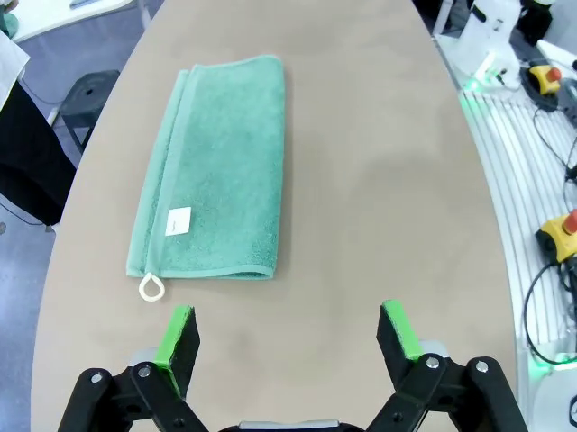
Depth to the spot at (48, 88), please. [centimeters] about 182.7 cm
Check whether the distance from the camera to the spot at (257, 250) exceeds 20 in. no
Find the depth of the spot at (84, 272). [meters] about 0.350 m
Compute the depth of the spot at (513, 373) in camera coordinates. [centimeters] about 29.2 cm
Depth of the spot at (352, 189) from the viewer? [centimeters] about 39.6 cm
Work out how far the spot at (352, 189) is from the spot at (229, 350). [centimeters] about 23.5 cm
